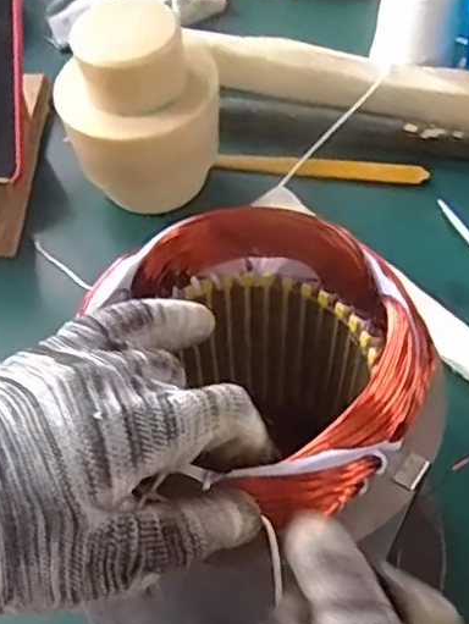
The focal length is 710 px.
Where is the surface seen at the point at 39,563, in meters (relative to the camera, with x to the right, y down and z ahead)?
(-0.056, 0.072, 0.195)

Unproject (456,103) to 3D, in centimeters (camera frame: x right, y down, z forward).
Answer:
(16.9, -15.6, 57.5)

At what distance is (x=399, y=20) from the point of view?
603 millimetres

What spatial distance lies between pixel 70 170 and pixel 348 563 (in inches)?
17.64

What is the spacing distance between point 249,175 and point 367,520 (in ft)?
1.27

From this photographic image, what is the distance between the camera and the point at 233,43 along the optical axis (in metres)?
0.62

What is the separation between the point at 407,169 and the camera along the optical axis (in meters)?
0.57

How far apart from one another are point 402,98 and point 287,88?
103 mm

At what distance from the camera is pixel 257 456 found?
0.24 metres

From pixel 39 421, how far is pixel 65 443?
0.037 ft

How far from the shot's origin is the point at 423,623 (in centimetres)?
18.3

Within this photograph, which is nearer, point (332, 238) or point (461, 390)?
point (332, 238)

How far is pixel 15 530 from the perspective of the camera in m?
0.19

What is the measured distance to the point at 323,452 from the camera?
0.772ft

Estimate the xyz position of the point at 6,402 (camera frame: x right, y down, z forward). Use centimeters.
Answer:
(-7.0, 2.8, 21.6)

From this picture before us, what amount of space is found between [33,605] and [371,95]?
487 mm

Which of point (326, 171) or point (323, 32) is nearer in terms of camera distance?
point (326, 171)

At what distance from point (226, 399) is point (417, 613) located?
8.4cm

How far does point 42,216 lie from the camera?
1.847 feet

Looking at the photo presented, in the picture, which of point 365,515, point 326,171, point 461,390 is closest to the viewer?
point 365,515

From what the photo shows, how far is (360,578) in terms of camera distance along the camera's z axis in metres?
0.19

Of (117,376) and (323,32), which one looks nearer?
(117,376)

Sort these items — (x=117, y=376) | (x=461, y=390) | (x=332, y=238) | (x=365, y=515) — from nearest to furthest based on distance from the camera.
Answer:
1. (x=117, y=376)
2. (x=365, y=515)
3. (x=332, y=238)
4. (x=461, y=390)
